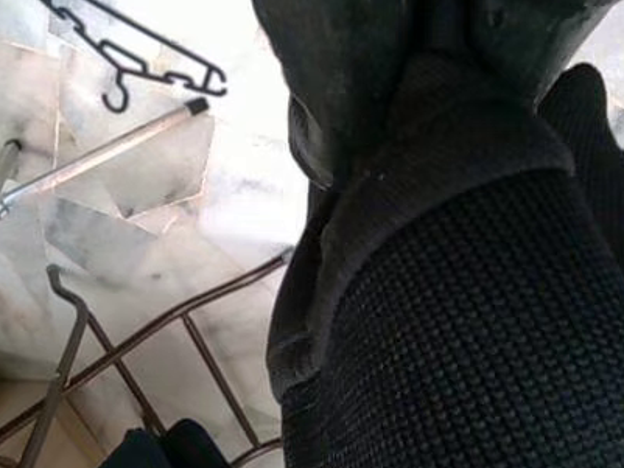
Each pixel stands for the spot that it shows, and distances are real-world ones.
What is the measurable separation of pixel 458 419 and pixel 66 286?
145.6cm

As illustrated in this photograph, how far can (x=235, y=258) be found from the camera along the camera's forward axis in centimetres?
118.9

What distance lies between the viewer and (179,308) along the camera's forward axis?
1114mm

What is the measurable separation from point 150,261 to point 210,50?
474mm

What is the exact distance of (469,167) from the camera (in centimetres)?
5.9

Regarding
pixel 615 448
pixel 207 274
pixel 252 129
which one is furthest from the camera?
pixel 207 274

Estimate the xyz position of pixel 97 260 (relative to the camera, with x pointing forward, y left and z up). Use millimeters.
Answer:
(1323, 434, -53)

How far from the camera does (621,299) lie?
0.059 m

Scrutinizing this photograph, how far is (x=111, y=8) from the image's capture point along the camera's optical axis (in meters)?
1.001

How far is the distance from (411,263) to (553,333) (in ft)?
0.048

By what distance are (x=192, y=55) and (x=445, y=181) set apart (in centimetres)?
99.3

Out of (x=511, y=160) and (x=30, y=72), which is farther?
(x=30, y=72)

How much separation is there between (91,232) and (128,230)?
0.304 ft

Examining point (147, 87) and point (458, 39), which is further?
point (147, 87)

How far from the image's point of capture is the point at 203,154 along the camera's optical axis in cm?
108.6

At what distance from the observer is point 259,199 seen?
1.099 metres

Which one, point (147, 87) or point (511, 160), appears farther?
point (147, 87)

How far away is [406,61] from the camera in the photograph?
0.211 feet

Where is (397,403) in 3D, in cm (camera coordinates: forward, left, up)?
(6.4, -0.9, -1.7)

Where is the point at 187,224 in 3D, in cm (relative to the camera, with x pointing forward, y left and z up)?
(118.4, 22.7, 1.8)

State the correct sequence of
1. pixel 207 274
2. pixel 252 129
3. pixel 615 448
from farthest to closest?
1. pixel 207 274
2. pixel 252 129
3. pixel 615 448

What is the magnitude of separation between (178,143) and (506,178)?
1.071 metres

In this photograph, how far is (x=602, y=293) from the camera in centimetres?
5.8
